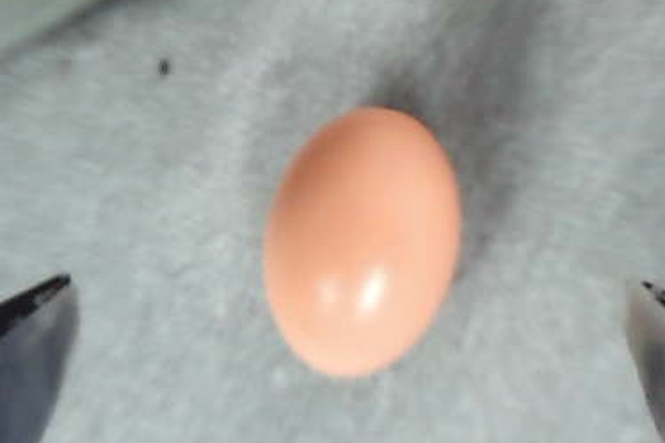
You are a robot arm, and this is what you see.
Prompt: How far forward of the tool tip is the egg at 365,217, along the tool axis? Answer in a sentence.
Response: For the fingertips to be even with the egg at 365,217, the arm must advance 1.4 in.

